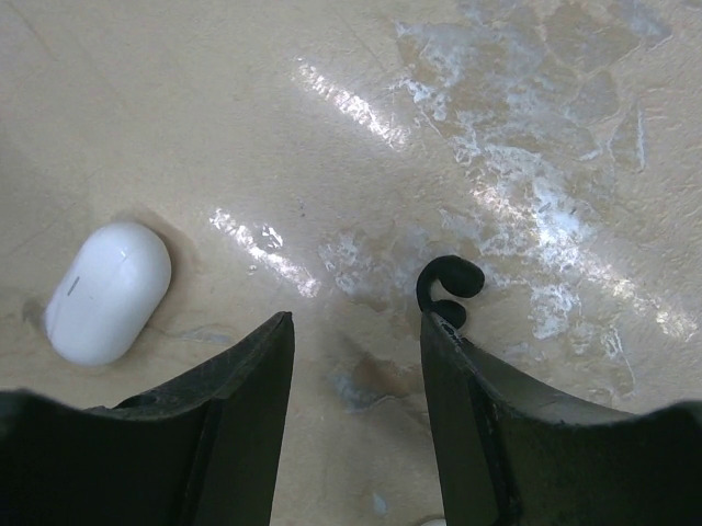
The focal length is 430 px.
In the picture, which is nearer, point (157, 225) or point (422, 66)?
point (422, 66)

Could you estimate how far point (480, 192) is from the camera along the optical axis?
6.26 inches

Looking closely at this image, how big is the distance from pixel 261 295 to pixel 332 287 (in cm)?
3.1

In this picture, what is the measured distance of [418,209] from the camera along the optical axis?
0.16m

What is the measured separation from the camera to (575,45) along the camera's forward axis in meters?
0.15

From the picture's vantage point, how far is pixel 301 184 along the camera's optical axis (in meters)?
0.17

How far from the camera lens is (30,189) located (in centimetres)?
20.5

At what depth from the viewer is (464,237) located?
0.529 feet

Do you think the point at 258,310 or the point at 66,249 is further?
the point at 66,249

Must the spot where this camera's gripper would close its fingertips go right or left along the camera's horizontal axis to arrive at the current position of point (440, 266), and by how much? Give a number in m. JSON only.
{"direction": "right", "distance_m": 0.031}

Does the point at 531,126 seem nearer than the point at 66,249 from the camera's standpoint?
Yes

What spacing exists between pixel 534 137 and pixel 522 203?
24mm

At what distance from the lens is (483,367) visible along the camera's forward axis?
0.306 feet

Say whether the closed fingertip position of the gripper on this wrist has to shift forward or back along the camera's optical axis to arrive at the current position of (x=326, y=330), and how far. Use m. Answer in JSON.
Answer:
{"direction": "forward", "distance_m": 0.026}

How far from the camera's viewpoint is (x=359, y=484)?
177 mm

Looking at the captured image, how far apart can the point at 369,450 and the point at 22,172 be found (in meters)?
0.21

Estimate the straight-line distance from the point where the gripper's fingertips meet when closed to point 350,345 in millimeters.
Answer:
28

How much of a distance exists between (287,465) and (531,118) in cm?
16.8

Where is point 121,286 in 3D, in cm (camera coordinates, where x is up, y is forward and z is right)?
(-0.7, 17.0, -9.5)

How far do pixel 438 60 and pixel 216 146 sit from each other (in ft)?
0.32

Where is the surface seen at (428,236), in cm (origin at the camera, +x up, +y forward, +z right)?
(1.3, 16.4, 2.6)

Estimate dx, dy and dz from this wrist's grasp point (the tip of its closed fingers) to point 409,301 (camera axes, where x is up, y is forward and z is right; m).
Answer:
(0.005, 0.018, 0.021)

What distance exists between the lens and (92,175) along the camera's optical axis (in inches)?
7.74

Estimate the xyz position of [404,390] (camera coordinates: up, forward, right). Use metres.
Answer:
(-0.048, 0.170, 0.017)

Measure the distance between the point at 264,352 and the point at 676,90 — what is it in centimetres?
15.7
